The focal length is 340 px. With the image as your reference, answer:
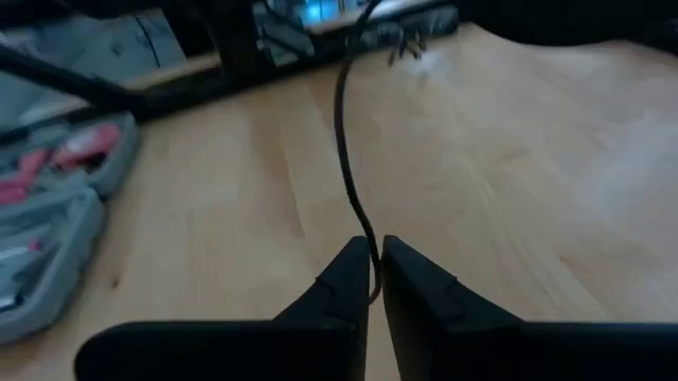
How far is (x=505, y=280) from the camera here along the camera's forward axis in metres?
0.180

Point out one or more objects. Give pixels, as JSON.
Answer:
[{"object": "thin wire", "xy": [372, 243]}]

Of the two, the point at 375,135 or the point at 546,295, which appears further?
the point at 375,135

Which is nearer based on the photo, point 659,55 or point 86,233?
point 86,233

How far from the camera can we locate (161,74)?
479 millimetres

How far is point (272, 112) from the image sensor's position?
0.363 meters

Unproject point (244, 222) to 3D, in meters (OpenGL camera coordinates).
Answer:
(-0.072, -0.022, -0.252)

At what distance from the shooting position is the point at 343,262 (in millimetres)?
84

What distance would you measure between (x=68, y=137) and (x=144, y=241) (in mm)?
200

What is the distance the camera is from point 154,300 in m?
0.217

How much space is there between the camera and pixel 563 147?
240 millimetres

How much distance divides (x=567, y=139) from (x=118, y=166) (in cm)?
37.9

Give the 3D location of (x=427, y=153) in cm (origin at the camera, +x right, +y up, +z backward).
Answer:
(6.5, 3.0, -26.5)

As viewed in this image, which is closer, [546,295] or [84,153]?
[546,295]

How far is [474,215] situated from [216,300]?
16.6 cm

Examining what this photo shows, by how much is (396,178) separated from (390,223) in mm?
43

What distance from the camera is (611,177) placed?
0.702 feet

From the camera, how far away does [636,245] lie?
0.179 m
